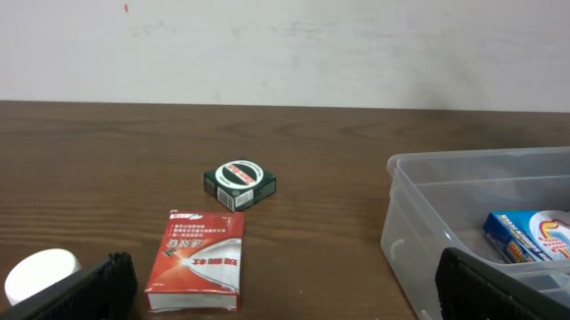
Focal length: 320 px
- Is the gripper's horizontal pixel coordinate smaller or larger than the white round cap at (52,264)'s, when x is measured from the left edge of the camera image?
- larger
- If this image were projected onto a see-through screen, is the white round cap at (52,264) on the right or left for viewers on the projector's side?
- left
